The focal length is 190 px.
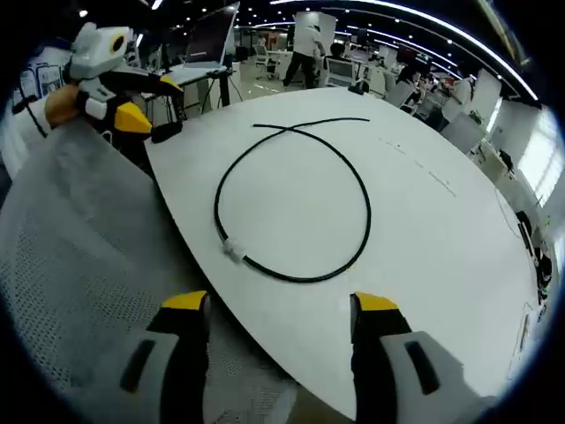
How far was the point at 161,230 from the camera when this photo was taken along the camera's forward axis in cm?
23.2

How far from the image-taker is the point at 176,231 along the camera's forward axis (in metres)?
0.261

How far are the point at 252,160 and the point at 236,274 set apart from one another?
25.4 cm

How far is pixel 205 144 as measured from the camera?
43.9 cm

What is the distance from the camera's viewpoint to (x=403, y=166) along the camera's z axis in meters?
0.413

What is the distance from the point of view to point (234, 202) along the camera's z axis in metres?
0.301

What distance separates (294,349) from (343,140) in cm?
49.5

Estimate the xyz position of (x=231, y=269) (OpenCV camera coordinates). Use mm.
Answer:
(-65, 71, 224)

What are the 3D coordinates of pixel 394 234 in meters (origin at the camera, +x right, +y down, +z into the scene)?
(0.185, 0.034, 0.267)

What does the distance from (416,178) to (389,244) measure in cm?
25.5

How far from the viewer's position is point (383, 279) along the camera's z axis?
216 millimetres

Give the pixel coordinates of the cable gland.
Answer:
(231, 250)

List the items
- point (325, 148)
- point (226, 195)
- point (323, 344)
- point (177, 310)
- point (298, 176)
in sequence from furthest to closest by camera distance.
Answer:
point (325, 148), point (298, 176), point (226, 195), point (323, 344), point (177, 310)

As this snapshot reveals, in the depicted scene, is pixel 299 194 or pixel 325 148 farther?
pixel 325 148

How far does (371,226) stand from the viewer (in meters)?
0.277

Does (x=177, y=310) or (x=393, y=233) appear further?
(x=393, y=233)

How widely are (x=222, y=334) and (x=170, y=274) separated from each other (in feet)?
0.341

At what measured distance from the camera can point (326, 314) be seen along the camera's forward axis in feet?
0.619
